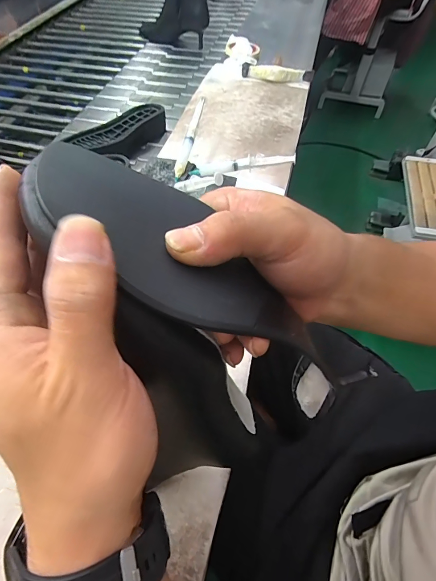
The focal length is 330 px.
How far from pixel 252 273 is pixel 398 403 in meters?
0.41

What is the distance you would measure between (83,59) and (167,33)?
0.941 ft

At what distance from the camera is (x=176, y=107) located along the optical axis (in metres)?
0.93

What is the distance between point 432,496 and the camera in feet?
1.02

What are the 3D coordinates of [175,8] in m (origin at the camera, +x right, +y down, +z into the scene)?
(-0.137, -0.838, 1.077)

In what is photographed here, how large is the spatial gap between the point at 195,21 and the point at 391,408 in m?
1.24

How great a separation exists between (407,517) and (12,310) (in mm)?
374

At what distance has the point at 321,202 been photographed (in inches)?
73.07

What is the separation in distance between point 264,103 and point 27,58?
85.3 centimetres

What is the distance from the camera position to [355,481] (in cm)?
40.5

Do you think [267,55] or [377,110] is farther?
[377,110]

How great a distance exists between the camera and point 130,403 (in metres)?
0.12

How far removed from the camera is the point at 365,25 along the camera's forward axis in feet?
6.47

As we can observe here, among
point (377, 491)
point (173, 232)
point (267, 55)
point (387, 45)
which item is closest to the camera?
point (173, 232)

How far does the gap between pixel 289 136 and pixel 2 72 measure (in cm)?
92.3

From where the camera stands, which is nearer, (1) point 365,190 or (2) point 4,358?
(2) point 4,358

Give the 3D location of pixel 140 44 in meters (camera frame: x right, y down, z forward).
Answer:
(-0.271, -0.818, 1.181)

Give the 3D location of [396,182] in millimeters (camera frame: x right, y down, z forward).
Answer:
(922, -547, 1910)

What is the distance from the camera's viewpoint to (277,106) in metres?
0.80

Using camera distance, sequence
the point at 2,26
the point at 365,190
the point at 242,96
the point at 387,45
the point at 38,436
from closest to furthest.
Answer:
the point at 38,436 → the point at 242,96 → the point at 2,26 → the point at 365,190 → the point at 387,45

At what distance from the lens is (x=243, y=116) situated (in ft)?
2.46

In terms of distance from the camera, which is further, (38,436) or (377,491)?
(377,491)

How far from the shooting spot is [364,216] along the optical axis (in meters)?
1.85
